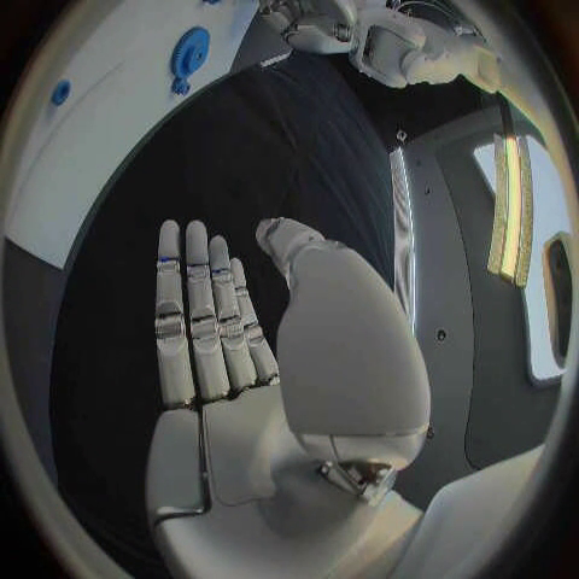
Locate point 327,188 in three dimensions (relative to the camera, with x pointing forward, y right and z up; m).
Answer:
(0.839, 0.237, 0.447)

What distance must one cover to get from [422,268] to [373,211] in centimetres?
82.1

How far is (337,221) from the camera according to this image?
898mm

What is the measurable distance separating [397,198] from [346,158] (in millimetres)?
1345

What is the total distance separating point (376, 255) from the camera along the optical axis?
1309 millimetres

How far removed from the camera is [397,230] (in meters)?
1.71

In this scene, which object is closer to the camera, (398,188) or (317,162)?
(317,162)

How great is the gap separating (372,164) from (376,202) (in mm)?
348

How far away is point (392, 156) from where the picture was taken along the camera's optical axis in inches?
77.57

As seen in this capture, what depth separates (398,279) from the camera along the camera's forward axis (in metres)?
1.57

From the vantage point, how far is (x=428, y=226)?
4.634ft

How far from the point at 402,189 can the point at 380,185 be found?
0.68 m

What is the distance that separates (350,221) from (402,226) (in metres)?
1.26

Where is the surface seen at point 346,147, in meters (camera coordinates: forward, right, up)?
(1.039, 0.476, 0.871)

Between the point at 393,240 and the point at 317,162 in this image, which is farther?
the point at 393,240

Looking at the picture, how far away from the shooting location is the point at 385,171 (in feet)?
5.49

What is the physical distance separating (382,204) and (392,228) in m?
0.35

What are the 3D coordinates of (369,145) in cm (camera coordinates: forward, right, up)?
(138.8, 92.1, 124.8)

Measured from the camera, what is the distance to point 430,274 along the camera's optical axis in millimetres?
1336

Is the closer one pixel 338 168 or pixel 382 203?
pixel 338 168

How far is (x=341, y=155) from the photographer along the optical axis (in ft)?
3.21
